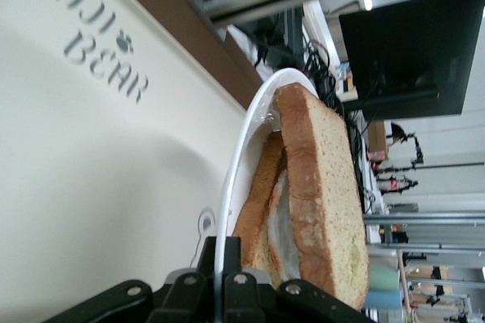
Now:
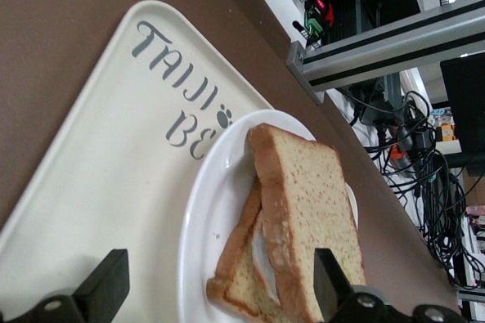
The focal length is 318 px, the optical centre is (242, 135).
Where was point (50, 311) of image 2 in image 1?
on the gripper
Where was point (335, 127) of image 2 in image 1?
[240, 67]
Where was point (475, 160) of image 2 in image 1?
[367, 104]
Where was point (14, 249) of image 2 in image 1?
out of view
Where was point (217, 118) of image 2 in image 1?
[116, 43]
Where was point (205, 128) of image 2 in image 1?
[105, 50]
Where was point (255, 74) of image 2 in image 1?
[155, 6]
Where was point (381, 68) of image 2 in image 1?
[271, 6]
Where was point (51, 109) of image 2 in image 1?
out of view
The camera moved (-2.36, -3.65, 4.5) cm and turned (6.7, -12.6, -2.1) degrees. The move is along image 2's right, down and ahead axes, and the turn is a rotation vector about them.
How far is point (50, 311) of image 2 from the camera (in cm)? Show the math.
Same point in image 1: it moves with the camera, so can't triangulate
Depth ≈ 10.1 cm
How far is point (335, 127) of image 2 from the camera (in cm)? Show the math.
Same point in image 1: (240, 67)
Lens distortion: small
Corrected for the turn = (240, 67) rotated by (-6.7, 12.6, 2.1) degrees = (312, 105)
Disparity in x = 312 − 335 = -23 px
Pixels from centre = 312 − 242 = 70 px
Depth = (focal length × move right − pixels from centre × move ahead) ÷ disparity = (318 × (-2.36) − 70 × 4.5) ÷ (-23) = (-750.48 − 315) ÷ (-23) = -1065.48 ÷ (-23) = 46.3 cm
